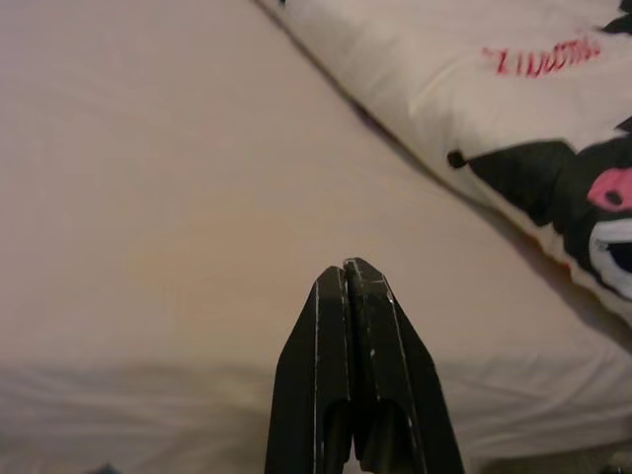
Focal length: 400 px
camera range to the bare beige sheet at pixel (178, 197)	32.3 centimetres
Distance (point (394, 221), point (197, 368))	19.0 centimetres
viewer distance to point (536, 290)	31.6 centimetres
estimated depth of point (329, 122)	41.2 centimetres
depth diff point (270, 201) - point (197, 368)	7.4 centimetres
